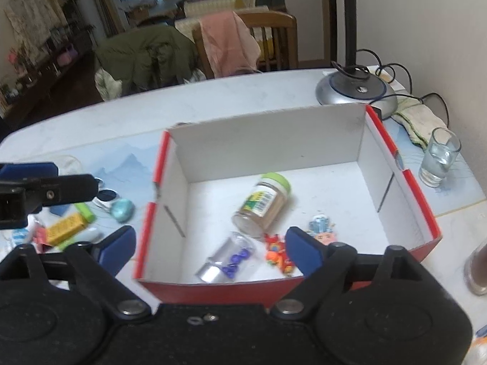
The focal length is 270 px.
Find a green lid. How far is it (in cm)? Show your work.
Position in the image: (278, 180)
Edges: (265, 173), (290, 187)
Size in the image = √((290 - 265)² + (187 - 173)²) = 29 px
Physical size ≈ 3.8 cm
Distance = focal length · physical size / size in the image = 270 · 3.8 / 29 = 35.4 cm
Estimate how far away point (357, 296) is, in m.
0.055
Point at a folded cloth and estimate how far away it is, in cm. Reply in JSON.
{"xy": [418, 124], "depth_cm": 38.4}
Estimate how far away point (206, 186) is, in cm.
41.3
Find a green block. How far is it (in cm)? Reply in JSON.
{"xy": [86, 212], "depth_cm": 41.0}
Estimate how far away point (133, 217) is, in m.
0.403
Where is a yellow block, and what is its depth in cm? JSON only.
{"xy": [65, 228], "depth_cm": 37.4}
